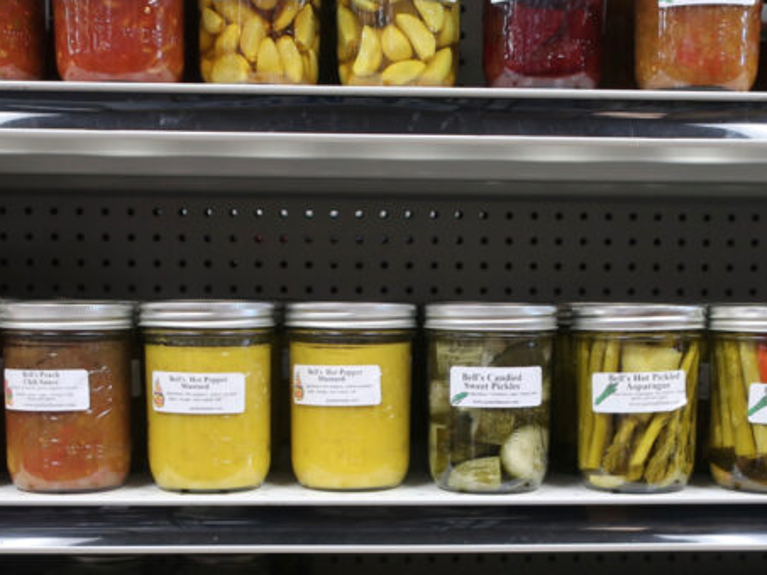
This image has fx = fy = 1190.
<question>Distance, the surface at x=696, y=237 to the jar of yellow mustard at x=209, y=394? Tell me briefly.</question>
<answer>About 47.5cm, straight-line.</answer>
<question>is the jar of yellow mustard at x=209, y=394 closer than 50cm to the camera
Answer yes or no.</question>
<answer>no</answer>
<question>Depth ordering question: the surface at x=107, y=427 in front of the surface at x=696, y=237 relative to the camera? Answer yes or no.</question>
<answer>yes</answer>
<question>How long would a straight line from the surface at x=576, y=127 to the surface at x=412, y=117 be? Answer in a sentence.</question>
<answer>It comes to 9.7cm.</answer>
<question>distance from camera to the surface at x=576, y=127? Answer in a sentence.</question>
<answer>I'd estimate 70.3cm.</answer>
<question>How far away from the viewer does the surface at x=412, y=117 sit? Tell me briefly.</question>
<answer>Roughly 70.0cm from the viewpoint.</answer>
